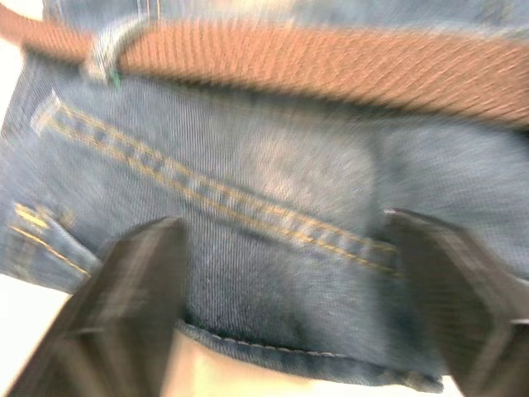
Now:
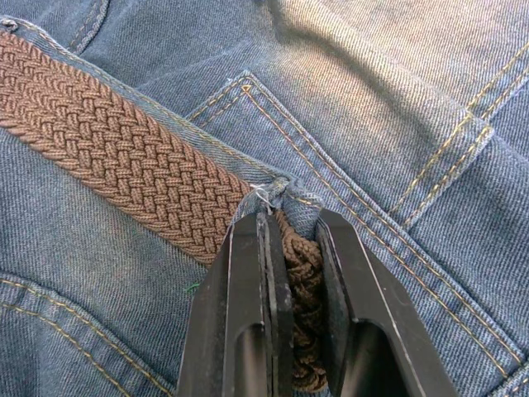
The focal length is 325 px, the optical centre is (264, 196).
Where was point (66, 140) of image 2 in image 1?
out of view
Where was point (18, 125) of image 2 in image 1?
out of view
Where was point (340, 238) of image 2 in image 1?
on the gripper
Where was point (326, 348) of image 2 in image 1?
on the gripper
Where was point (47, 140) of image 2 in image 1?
out of view
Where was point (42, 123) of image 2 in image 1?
out of view
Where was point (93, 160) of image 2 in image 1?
out of view
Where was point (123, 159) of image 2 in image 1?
out of view
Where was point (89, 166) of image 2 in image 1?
out of view
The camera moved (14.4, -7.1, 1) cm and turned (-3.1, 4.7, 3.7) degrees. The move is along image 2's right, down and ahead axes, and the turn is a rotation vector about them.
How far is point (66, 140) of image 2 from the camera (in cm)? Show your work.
Match in image 1: out of view, so can't triangulate
Depth by eye: about 10.7 cm
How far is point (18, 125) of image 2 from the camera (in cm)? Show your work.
Match in image 1: out of view, so can't triangulate
Depth by eye: about 11.3 cm
